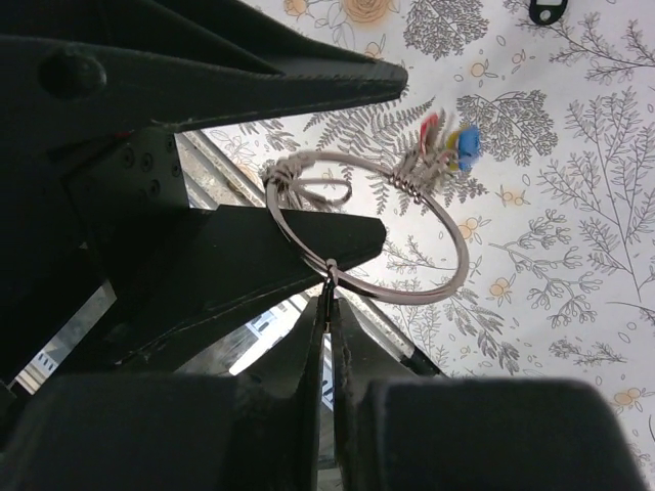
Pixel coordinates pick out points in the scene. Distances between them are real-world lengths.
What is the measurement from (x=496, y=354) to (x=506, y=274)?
7.8 cm

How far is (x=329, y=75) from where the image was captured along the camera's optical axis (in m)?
0.095

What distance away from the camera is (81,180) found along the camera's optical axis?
10.5 cm

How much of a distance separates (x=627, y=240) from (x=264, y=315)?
33.0 cm

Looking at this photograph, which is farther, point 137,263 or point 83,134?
point 137,263

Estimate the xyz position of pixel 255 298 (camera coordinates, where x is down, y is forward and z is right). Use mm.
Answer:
(15, 124, -23)

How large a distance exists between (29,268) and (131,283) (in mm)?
35

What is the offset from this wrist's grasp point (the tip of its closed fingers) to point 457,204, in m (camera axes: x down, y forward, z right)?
(-0.056, 0.173, 0.103)

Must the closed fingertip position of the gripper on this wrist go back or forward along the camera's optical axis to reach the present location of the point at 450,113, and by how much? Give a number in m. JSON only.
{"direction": "forward", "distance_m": 0.151}

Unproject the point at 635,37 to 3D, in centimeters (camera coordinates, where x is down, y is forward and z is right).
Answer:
(-13.4, 24.9, 19.1)

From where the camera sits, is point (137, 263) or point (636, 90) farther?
point (636, 90)

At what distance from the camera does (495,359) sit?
359mm

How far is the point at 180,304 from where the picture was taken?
12.0cm

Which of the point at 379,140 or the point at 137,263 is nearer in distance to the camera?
the point at 137,263

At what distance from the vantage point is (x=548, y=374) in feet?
1.141

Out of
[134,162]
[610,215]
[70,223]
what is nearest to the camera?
[70,223]

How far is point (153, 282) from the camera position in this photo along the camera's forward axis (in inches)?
5.01

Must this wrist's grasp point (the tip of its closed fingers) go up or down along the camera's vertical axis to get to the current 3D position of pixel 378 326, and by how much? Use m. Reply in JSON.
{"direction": "down", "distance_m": 0.056}

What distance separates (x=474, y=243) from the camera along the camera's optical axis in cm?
32.9

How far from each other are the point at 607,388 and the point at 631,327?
0.060m

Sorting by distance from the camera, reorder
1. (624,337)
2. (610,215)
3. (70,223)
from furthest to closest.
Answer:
(624,337)
(610,215)
(70,223)

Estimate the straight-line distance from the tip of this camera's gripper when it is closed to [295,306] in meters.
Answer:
0.268

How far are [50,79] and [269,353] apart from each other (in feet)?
0.214

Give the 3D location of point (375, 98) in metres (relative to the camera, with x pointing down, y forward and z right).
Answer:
(-0.039, 0.102, 0.011)

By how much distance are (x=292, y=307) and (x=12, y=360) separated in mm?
310

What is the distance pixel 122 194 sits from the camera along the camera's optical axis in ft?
0.400

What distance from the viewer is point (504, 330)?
346 millimetres
